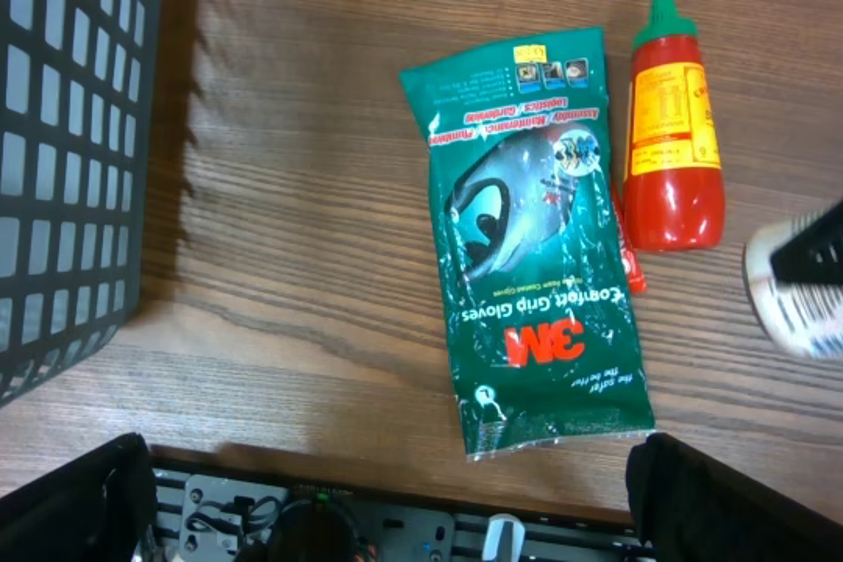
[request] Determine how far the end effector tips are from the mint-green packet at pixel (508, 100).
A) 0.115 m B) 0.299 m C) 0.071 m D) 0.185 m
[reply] B
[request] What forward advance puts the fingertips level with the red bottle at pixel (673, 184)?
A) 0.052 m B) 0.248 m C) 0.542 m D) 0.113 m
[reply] B
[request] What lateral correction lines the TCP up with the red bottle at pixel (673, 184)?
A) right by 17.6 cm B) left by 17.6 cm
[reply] A
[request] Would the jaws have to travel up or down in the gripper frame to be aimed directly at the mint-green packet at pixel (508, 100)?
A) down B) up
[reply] B
